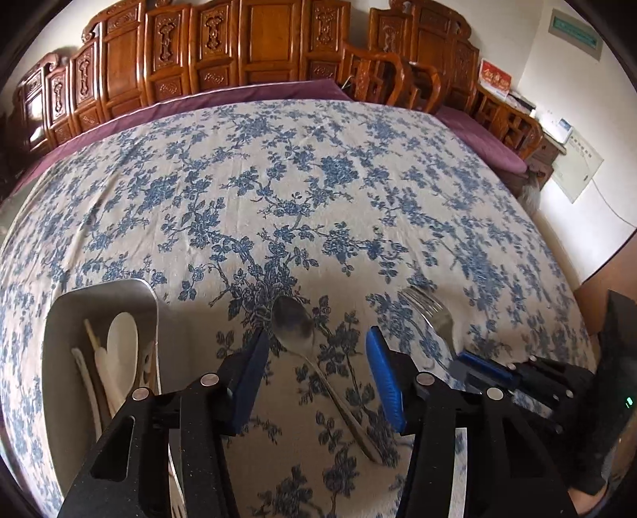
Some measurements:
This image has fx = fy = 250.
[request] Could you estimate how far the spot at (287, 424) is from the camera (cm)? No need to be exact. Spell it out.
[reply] Fourteen centimetres.
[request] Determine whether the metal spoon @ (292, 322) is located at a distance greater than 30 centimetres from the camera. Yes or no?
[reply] No.
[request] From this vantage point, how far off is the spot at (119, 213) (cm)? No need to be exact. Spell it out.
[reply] Twenty-two centimetres.
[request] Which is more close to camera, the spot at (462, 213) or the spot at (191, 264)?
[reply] The spot at (191, 264).
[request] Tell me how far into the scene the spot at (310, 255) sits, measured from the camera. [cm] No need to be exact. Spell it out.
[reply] Twenty-two centimetres.
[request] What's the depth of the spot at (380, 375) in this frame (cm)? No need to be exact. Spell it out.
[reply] Nine centimetres.
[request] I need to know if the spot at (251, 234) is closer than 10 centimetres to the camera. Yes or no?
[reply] No.
